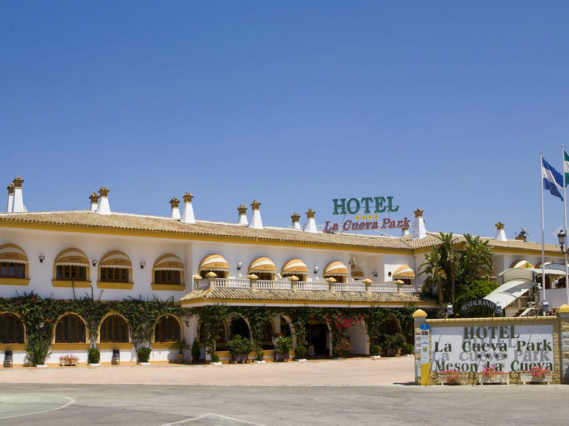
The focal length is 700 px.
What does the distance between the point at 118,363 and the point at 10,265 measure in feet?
25.9

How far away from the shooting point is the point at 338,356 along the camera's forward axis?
141ft

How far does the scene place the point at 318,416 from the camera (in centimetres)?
1541

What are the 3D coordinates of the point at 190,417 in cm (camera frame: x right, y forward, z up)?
(-205, 1517, -448)

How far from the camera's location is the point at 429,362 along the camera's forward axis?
23.6 m

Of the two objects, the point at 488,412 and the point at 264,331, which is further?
the point at 264,331

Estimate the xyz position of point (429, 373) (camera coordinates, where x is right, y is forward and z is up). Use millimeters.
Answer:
(4866, 23572, -5421)

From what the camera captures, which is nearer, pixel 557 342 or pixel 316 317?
pixel 557 342

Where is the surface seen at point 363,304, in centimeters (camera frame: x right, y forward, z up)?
(486, 4316, -565)

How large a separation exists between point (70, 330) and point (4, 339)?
338 centimetres

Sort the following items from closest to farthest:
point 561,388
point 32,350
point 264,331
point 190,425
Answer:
point 190,425 → point 561,388 → point 32,350 → point 264,331

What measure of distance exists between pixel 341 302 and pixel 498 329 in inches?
750

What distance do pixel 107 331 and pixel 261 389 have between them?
18.1 m

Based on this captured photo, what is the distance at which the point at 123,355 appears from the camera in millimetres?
38600

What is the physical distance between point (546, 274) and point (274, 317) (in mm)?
19063

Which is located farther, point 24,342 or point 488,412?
point 24,342

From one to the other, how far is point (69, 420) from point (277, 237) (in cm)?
3026

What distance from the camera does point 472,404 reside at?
17249 mm

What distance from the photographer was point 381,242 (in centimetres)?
5145

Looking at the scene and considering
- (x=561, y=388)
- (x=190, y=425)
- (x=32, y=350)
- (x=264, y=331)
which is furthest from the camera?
(x=264, y=331)

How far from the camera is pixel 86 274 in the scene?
126ft

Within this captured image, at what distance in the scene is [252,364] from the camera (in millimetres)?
38183

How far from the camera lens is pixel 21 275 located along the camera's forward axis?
1443 inches
